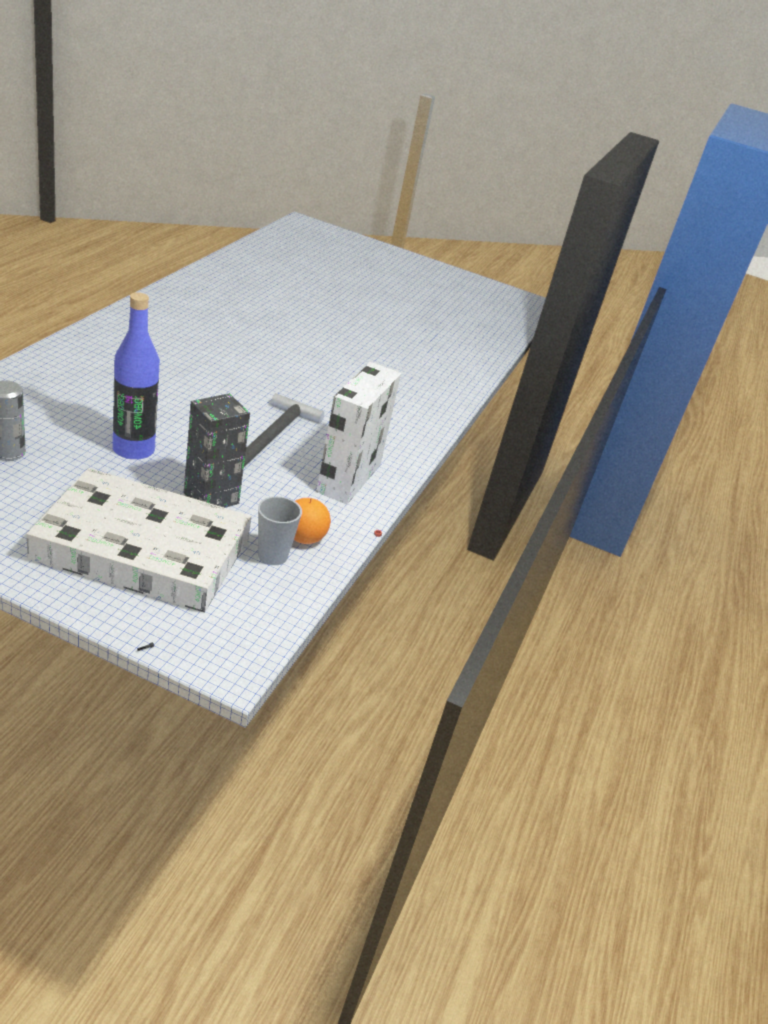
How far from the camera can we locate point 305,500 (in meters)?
1.556

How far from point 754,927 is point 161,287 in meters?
1.932

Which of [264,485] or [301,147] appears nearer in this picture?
[264,485]

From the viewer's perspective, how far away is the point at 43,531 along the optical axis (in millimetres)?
1405

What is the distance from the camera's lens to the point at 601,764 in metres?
2.141

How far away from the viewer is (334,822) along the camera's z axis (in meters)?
1.884

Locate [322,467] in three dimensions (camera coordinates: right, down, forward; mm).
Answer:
(-111, -80, 1671)

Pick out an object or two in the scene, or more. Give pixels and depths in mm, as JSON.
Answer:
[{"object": "hammer", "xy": [282, 423], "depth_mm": 1830}, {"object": "box", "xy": [357, 432], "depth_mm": 1605}]

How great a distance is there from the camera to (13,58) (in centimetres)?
362.6

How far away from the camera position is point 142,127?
155.16 inches

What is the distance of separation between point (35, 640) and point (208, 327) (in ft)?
2.682

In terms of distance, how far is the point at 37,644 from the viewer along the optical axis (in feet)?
6.917

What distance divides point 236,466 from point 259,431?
27.1 cm

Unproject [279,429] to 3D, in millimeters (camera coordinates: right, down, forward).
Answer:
(-204, -161, 1817)

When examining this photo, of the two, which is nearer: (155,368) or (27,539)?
(27,539)

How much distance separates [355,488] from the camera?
1.703 meters

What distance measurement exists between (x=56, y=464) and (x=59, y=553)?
0.919 ft
